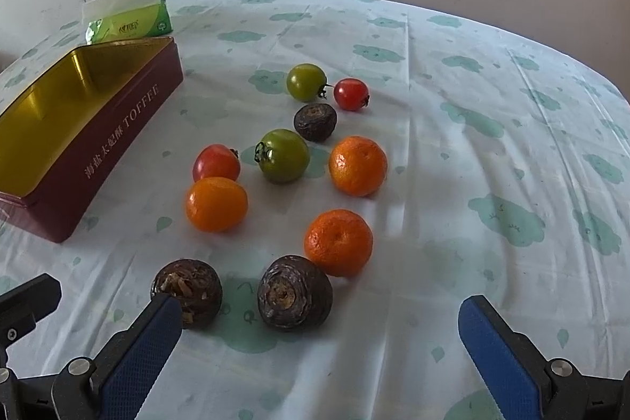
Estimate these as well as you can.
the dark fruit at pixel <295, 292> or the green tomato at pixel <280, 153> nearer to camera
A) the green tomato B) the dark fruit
B) the dark fruit
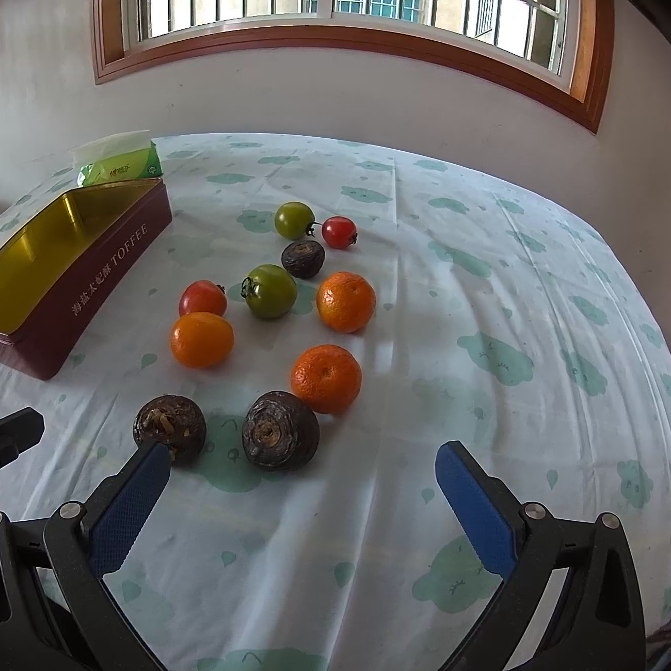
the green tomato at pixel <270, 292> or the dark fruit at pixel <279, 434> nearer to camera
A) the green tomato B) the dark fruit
B) the dark fruit
